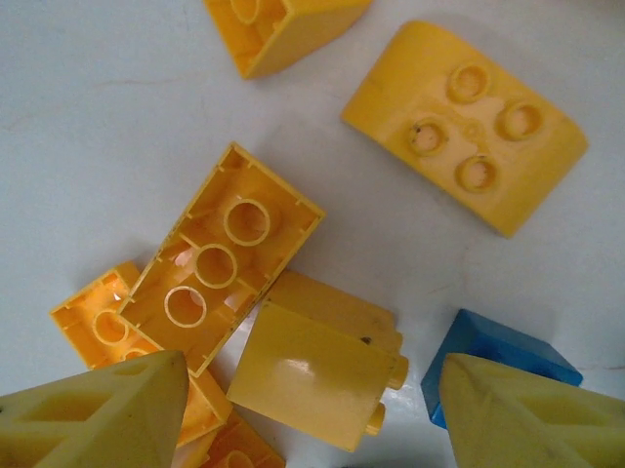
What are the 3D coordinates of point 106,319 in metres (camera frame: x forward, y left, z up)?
(0.131, 0.070, -0.029)

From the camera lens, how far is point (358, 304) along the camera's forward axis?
0.400 feet

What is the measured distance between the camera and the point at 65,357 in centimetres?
14.7

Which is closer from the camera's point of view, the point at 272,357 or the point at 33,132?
the point at 272,357

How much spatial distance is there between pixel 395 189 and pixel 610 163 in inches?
2.46

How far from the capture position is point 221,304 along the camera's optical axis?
0.116 m

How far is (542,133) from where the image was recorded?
0.095 meters

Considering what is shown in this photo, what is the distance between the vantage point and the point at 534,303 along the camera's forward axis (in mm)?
122

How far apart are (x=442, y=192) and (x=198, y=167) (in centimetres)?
7.9

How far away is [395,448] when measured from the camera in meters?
0.137

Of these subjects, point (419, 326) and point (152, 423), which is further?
point (419, 326)

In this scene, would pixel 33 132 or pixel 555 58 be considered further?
pixel 33 132

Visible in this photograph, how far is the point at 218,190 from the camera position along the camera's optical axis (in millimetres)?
108

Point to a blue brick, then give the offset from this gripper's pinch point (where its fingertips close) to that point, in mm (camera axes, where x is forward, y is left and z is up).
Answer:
(493, 351), offset (13, -50, 1)

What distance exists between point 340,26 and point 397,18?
0.063ft

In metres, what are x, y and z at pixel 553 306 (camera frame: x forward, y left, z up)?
(0.121, -0.077, -0.023)

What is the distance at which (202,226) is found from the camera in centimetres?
11.2

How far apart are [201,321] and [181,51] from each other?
8.5 centimetres
